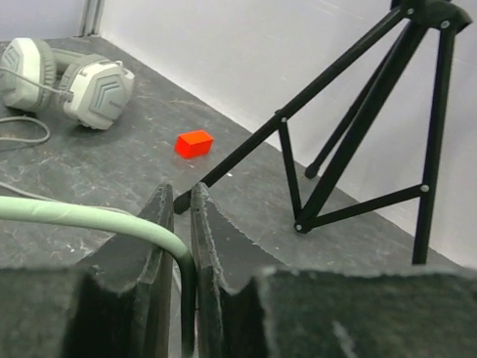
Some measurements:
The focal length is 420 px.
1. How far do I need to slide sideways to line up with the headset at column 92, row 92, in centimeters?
11.3 cm to the left.
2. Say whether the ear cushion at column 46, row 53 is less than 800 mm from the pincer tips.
Yes.
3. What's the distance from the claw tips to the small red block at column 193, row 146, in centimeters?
43.7 cm.
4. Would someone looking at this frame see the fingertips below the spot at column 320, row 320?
No.
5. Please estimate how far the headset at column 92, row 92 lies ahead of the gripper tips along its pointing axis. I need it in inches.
11.4 in.
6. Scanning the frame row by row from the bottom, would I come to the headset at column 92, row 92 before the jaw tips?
No.
